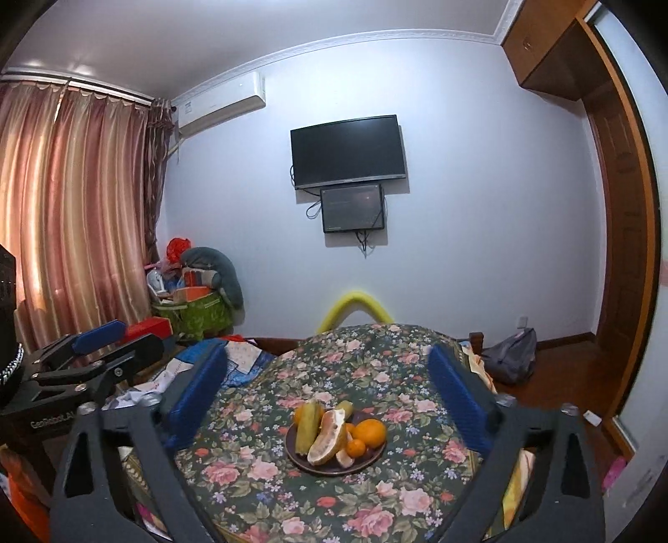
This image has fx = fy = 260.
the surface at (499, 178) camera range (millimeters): 1359
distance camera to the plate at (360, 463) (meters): 0.36
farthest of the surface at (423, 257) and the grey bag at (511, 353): surface at (423, 257)
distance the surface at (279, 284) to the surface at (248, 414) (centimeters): 140
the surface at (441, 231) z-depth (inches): 61
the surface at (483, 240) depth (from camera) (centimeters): 147
